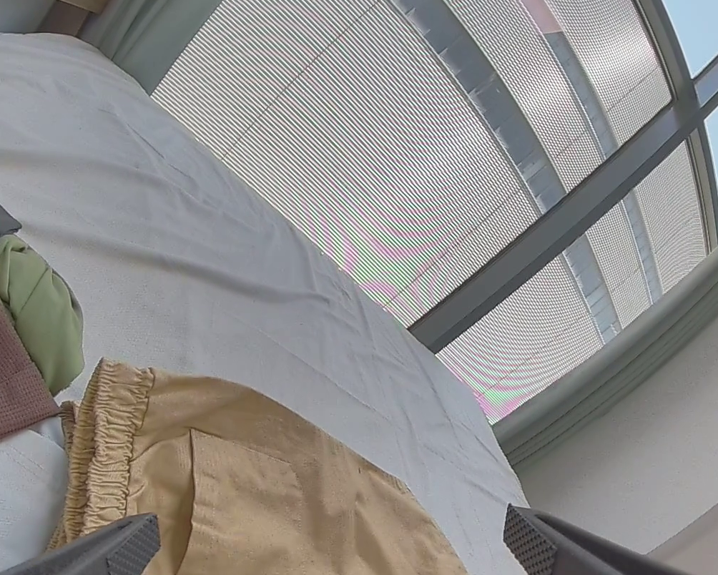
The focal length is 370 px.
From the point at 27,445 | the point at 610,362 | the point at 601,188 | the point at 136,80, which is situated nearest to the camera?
the point at 27,445

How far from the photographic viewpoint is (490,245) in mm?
1480

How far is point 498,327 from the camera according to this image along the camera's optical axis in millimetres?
1567

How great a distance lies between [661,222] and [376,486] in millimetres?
1866

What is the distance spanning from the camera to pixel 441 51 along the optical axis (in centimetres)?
109.2

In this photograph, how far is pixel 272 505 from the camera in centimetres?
26.5

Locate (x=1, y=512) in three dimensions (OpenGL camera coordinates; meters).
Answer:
(-0.175, -0.106, -0.111)

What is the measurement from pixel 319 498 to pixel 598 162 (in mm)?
1675

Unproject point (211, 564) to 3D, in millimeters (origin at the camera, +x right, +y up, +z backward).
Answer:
(-89, -169, -178)

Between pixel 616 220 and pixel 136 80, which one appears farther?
pixel 616 220

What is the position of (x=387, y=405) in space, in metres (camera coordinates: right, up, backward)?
(0.058, -0.228, -0.696)

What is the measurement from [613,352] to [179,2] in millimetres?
2195

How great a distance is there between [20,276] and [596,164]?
5.873 feet

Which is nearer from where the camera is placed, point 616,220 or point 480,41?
point 480,41

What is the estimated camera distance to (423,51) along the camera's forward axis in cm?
108.0

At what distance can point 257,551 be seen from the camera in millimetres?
217

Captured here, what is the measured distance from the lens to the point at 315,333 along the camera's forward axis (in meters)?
0.66

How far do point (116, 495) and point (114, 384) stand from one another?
0.06 meters

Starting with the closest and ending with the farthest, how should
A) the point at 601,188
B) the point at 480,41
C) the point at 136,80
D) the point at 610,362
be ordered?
the point at 136,80 → the point at 480,41 → the point at 601,188 → the point at 610,362

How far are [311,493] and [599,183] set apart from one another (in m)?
1.61

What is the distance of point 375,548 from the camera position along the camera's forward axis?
0.32 m

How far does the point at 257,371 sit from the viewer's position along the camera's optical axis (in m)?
0.44
